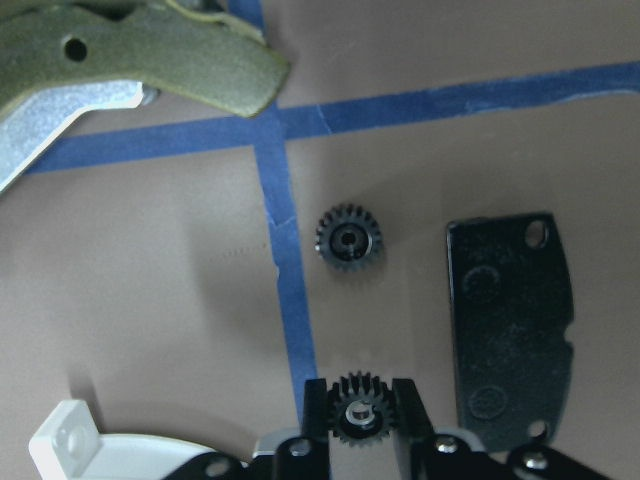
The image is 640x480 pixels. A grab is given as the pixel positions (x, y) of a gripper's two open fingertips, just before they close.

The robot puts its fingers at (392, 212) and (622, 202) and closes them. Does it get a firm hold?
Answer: No

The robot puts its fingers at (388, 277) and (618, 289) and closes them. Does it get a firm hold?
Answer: Yes

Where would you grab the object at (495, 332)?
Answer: [[416, 347], [595, 322]]

